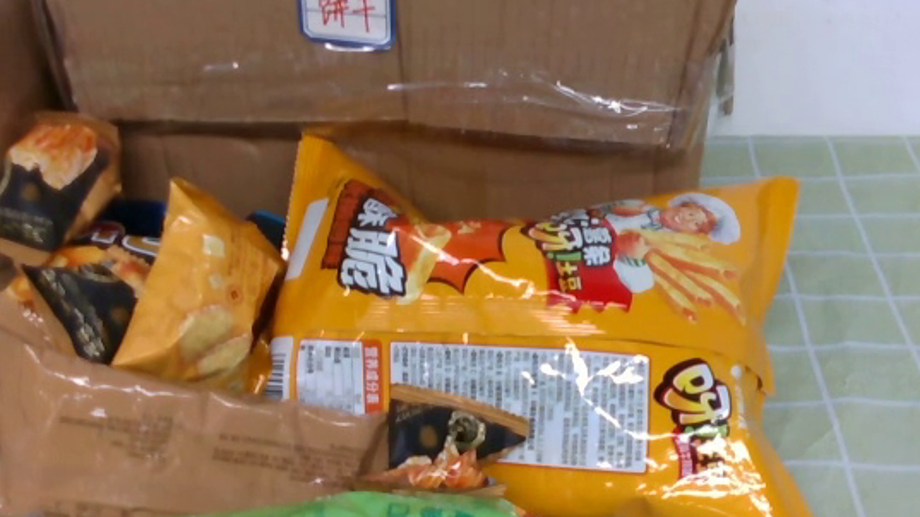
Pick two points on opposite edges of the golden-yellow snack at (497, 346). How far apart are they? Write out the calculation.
Actual span ≈ 20.7 cm
Opposite edges: (272, 327), (771, 370)
Apparent span = √((771 - 272)² + (370 - 327)²) = 501 px
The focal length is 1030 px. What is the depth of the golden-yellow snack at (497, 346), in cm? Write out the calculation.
Depth = focal length × actual span / apparent span = 1030 × 20.7 / 501 = 42.6 cm
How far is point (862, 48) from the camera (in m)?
0.63
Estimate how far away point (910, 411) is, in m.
0.47
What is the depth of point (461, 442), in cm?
38.1
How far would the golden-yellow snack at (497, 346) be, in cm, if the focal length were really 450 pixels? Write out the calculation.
Depth = focal length × actual span / apparent span = 450 × 20.7 / 501 = 18.6 cm
